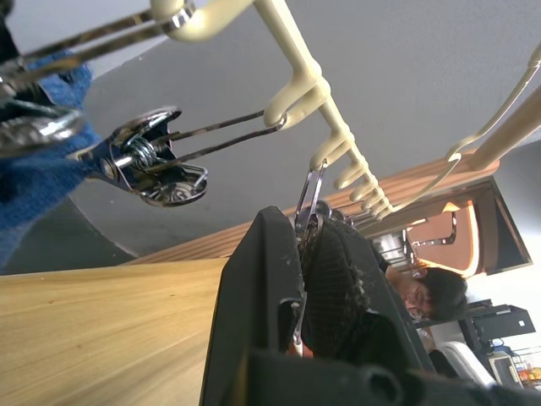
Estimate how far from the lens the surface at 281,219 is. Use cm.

8.3 cm

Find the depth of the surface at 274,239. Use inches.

2.9 in

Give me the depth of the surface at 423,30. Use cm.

54.4 cm

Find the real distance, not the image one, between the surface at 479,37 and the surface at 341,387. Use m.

0.644 m

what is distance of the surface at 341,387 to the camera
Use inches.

1.9 in

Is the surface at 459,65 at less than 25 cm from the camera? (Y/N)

N

